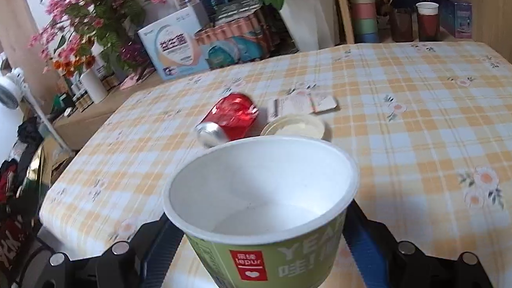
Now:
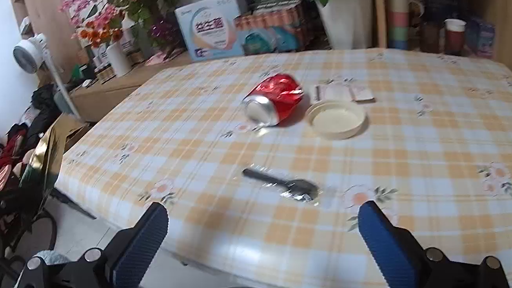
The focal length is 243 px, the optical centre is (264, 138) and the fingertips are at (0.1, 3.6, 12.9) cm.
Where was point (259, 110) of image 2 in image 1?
[211, 138]
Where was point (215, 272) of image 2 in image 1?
out of view
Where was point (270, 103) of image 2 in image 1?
[220, 130]
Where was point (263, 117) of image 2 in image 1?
[217, 144]
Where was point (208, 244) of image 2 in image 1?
[169, 283]
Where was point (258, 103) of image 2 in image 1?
[208, 132]
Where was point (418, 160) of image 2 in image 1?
[387, 177]
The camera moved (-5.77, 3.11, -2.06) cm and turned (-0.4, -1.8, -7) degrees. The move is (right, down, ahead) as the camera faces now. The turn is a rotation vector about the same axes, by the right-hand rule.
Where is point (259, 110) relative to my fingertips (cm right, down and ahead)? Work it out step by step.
Match in image 1: (211, 138)
Lens distortion: small
Corrected for the turn = (211, 138) rotated by (0.4, 1.8, 7) degrees = (219, 130)
Parallax in x = 219 - 259 = -40 px
Pixels from centre = 219 - 264 = -45 px
Depth = (focal length * move right - pixels from centre * move ahead) / parallax = (243 * (-5.77) - (-45) * (-2.06)) / (-40) = (-1402.11 - 92.7) / (-40) = -1494.81 / (-40) = 37.4 cm
Right of the camera = (x - centre x) * depth / focal length = (259 - 264) * 37.4 / 243 = -0.8 cm
Down from the camera = (y - centre y) * depth / focal length = (110 - 138) * 37.4 / 243 = -4.3 cm
Offset = (right, down, depth) - fingertips = (-0.8, -4.3, 37.4) - (0.1, 3.6, 12.9) = (-0.9, -7.9, 24.5) cm
Between the fingers? no
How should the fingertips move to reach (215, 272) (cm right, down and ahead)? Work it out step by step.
Match in image 1: out of view, so can't triangulate
Depth by eye ~ 23.9 cm
Right of the camera ~ -5.5 cm
Down from the camera ~ 15.2 cm
Offset = (right, down, depth) - fingertips = (-5.5, 15.2, 23.9) - (0.1, 3.6, 12.9) = (-5.6, 11.6, 11.0) cm
Between the fingers? no
